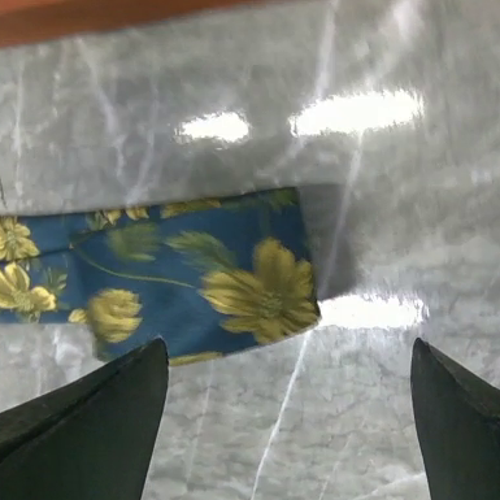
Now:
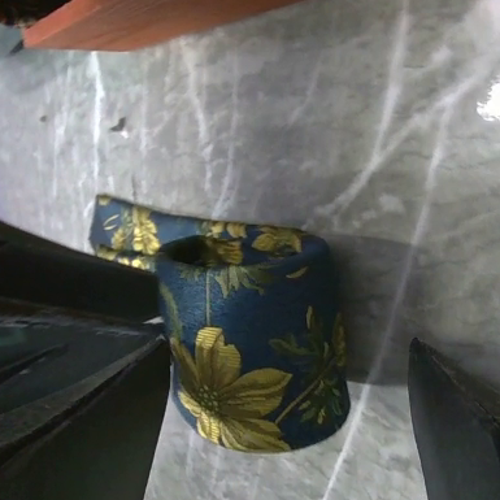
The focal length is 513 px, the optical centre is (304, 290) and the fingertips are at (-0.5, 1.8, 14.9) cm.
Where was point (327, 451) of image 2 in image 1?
[279, 377]
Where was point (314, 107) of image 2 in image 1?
[250, 92]
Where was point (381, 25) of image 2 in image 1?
[310, 29]
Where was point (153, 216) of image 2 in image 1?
[24, 219]
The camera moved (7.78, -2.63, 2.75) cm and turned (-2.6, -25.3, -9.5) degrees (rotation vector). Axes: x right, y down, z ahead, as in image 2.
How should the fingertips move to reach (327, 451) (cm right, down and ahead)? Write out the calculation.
In image 1: (279, 377)
Lens distortion: small
Without the rotation = (279, 377) rotated by (2.6, 25.3, 9.5) degrees = (501, 373)
Disparity in x = 501 - 327 = 174 px
Pixels from centre = 501 - 304 = 197 px
Depth = (focal length * move right - pixels from centre * move ahead) / disparity = (513 * 7.78 - 197 * 2.75) / 174 = (3991.14 - 541.75) / 174 = 3449.39 / 174 = 19.8 cm
Right of the camera = (x - centre x) * depth / focal length = (327 - 304) * 19.8 / 513 = 0.9 cm
Down from the camera = (y - centre y) * depth / focal length = (451 - 290) * 19.8 / 513 = 6.2 cm
From the fingertips = (right, down, depth) - fingertips = (0.9, 6.2, 19.8) - (-0.5, 1.8, 14.9) = (1.4, 4.4, 4.9) cm
Would closing now pinch that exact spot? no
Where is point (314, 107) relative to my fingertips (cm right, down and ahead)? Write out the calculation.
In image 1: (250, 92)
Lens distortion: small
Without the rotation = (250, 92) rotated by (2.6, 25.3, 9.5) degrees = (524, 63)
Disparity in x = 524 - 314 = 210 px
Pixels from centre = 524 - 304 = 220 px
Depth = (focal length * move right - pixels from centre * move ahead) / disparity = (513 * 7.78 - 220 * 2.75) / 210 = (3991.14 - 605) / 210 = 3386.14 / 210 = 16.1 cm
Right of the camera = (x - centre x) * depth / focal length = (314 - 304) * 16.1 / 513 = 0.3 cm
Down from the camera = (y - centre y) * depth / focal length = (107 - 290) * 16.1 / 513 = -5.7 cm
From the fingertips = (right, down, depth) - fingertips = (0.3, -5.7, 16.1) - (-0.5, 1.8, 14.9) = (0.8, -7.5, 1.2) cm
Would closing now pinch that exact spot? no
